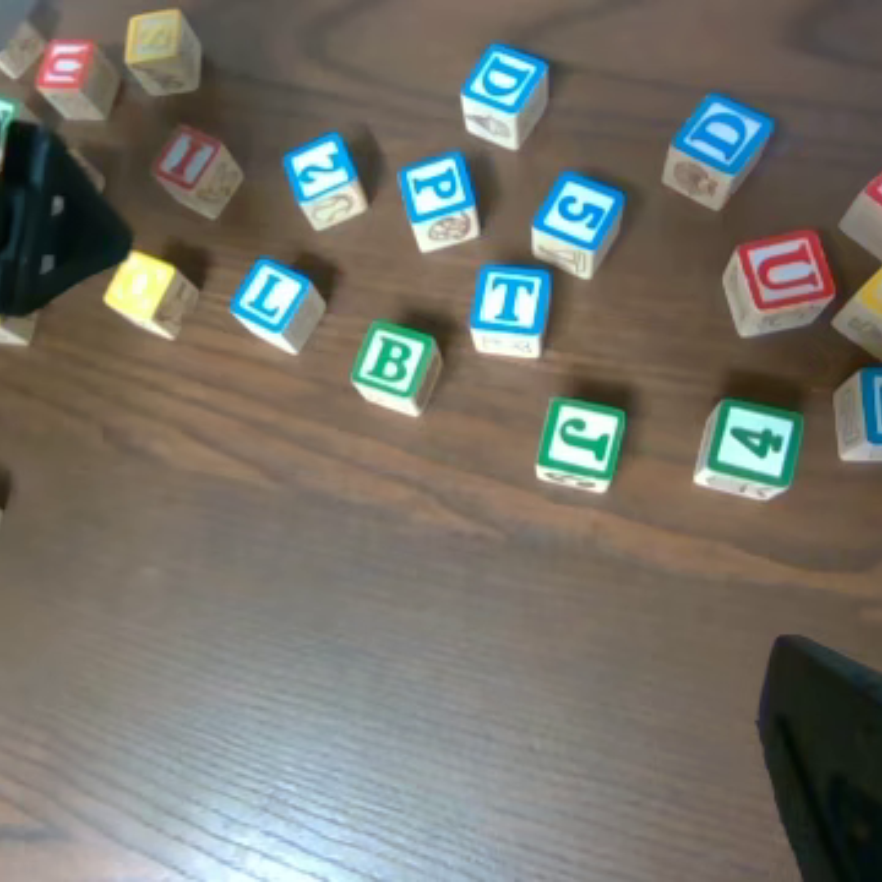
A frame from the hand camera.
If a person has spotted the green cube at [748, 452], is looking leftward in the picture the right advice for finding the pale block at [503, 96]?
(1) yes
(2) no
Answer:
(1)
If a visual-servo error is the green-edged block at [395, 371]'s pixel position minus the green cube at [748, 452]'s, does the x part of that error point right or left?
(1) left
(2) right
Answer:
(1)
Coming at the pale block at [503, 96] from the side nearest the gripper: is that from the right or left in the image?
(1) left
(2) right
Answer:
(1)
